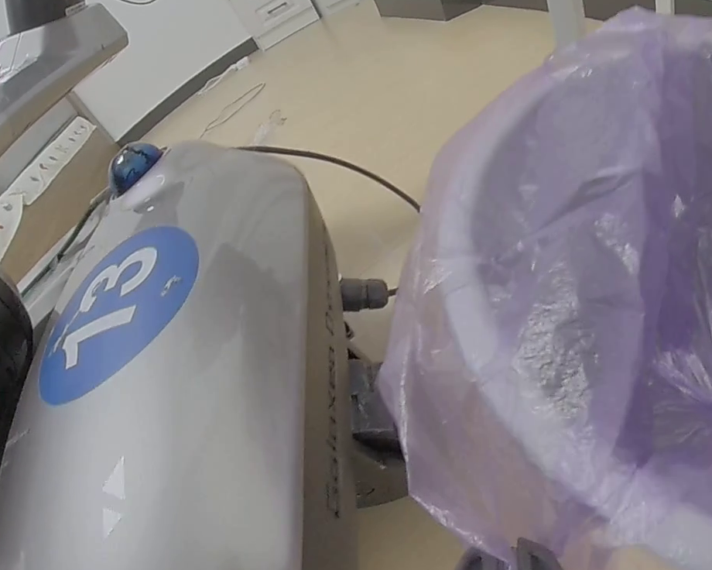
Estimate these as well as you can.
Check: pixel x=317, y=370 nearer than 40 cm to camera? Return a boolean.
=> true
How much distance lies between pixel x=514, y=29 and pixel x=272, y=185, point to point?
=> I'd say 94.1 cm.
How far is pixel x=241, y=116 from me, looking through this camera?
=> Maybe 136.8 cm.
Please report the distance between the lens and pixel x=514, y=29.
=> About 86.2 cm from the camera.
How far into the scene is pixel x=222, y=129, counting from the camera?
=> I'd estimate 138.0 cm.
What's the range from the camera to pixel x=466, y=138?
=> The depth is 13.4 cm.
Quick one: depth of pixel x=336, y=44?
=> Pixel x=336, y=44 sits about 148.0 cm away.
